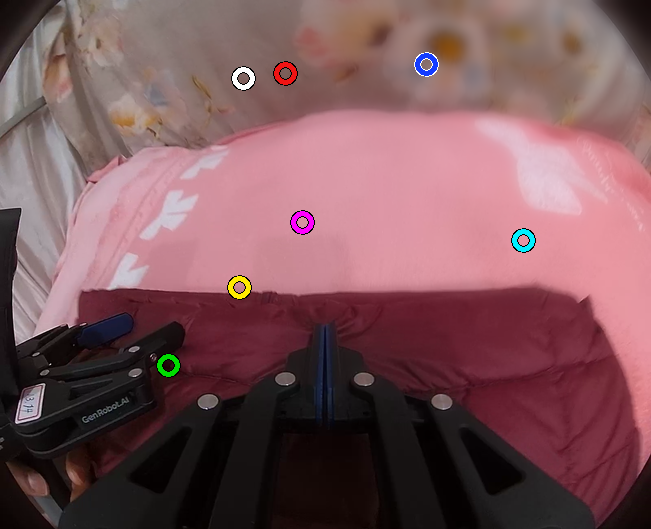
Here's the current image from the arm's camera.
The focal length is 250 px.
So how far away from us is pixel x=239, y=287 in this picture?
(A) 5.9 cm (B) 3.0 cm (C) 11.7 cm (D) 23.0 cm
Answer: (D)
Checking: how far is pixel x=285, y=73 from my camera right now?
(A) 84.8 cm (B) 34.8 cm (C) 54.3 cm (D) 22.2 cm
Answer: (B)
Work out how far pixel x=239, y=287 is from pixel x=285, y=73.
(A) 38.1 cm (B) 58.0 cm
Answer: (A)
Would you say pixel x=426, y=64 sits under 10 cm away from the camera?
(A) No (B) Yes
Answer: (A)
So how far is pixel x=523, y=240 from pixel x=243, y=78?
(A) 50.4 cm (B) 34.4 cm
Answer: (A)
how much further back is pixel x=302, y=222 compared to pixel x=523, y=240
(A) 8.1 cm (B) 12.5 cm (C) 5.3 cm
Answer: (A)
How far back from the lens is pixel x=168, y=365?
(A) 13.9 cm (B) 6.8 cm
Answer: (A)
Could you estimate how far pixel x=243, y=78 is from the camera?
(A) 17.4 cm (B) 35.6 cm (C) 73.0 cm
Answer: (B)
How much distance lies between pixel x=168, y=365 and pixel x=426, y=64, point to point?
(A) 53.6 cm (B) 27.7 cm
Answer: (A)
